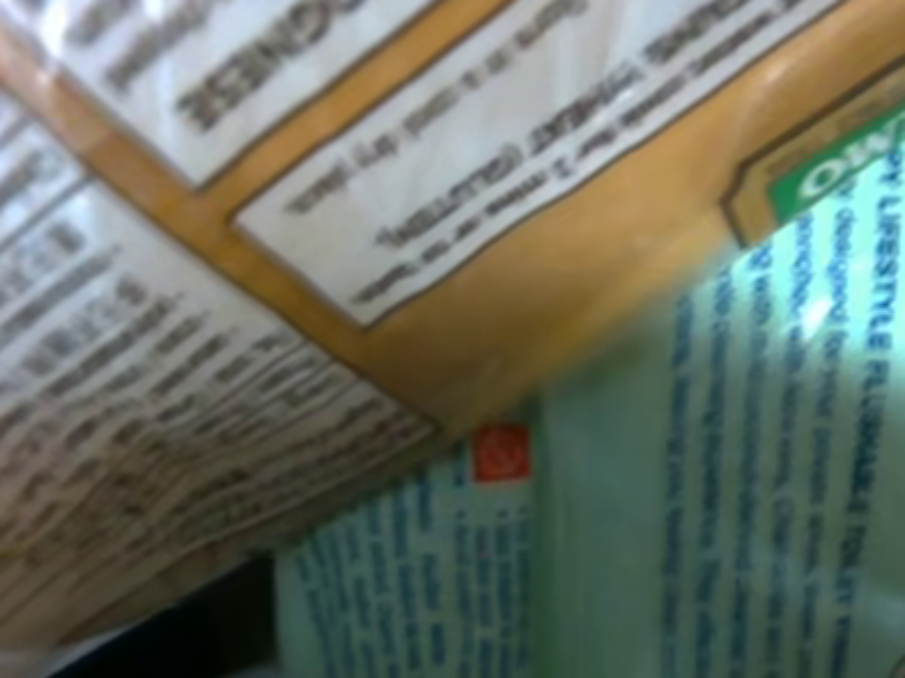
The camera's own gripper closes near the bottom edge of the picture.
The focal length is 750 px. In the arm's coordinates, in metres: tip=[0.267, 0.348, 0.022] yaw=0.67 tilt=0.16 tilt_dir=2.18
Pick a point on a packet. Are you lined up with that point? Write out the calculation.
Packet: at (628, 610)
Spot straight below the gripper: (516, 650)
Error right in the picture ≈ 0.009 m
Error up in the picture ≈ 0.023 m
Picture right, in the arm's axes = (cos(yaw), sin(yaw)) = (cos(0.67), sin(0.67)) = (0.784, 0.621)
Picture up, in the arm's axes = (-sin(yaw), cos(yaw)) = (-0.621, 0.784)
Move = error right × picture right + error up × picture up = 0.009 × (0.784, 0.621) + 0.023 × (-0.621, 0.784) = (-0.007, 0.024) m
Target = tip + move = (0.267, 0.348) + (-0.007, 0.024) = (0.260, 0.372) m
Distance to move = √((-0.007)² + 0.024²) = 0.025 m
Lined up (within 0.02 m)? 0.025 ≥ 0.02, so no
